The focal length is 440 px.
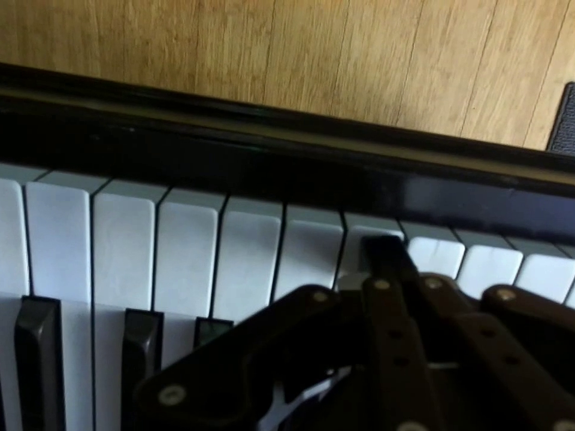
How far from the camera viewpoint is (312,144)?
0.169 metres

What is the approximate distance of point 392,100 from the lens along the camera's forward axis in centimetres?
78.2

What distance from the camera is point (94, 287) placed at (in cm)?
17.0

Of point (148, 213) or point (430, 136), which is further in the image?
point (430, 136)

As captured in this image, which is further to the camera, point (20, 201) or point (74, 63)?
point (74, 63)

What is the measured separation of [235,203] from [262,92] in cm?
65.9

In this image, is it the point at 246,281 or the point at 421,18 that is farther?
the point at 421,18

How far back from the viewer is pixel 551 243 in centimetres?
17.4

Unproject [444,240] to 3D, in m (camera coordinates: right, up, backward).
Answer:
(0.057, -0.009, -0.159)

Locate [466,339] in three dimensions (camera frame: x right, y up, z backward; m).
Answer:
(0.039, -0.027, -0.093)

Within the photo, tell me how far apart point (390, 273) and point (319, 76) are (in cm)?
68.8

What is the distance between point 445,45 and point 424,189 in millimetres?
687

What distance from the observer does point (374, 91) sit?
0.777 meters

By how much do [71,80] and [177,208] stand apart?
0.094 meters

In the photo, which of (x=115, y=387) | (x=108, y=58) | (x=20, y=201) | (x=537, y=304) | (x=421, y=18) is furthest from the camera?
(x=108, y=58)

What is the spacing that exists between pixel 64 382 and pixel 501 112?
0.818 meters

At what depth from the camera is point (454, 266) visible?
0.529ft

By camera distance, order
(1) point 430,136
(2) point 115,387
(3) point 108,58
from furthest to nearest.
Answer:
(3) point 108,58
(1) point 430,136
(2) point 115,387

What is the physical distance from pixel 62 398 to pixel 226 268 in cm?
9.7

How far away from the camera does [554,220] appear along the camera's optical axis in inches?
6.76

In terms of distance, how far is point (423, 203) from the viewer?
0.558ft

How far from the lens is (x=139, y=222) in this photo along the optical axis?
0.159m

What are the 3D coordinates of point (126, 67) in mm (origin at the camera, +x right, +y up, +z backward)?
(-290, 267, -804)
